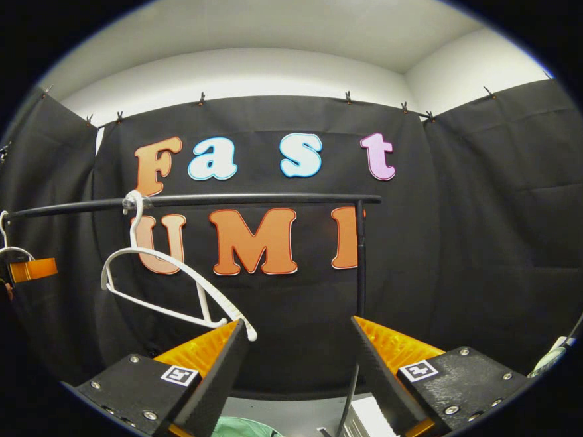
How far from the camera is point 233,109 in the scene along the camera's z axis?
0.98 metres

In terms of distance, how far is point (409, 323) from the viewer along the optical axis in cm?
96.8

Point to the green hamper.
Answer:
(229, 431)

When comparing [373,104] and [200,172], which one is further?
[373,104]

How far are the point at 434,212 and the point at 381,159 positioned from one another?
0.47 m

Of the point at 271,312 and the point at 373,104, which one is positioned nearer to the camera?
the point at 271,312

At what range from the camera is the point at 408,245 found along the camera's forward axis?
99.9 cm

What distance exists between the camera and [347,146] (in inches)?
39.53

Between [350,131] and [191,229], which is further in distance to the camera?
[350,131]

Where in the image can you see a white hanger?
(169, 285)

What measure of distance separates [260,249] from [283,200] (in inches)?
23.62

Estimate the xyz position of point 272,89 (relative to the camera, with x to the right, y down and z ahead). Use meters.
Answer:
(-0.116, -0.874, 1.040)

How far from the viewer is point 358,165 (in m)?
1.00

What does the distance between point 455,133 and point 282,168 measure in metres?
1.05

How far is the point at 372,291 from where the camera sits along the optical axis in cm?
96.8

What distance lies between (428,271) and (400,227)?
1.196ft

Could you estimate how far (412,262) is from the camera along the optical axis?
993 mm

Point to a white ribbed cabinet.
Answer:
(371,428)

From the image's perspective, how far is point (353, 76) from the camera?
125.2cm

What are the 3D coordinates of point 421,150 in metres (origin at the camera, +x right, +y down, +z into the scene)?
(0.789, -0.479, 1.053)
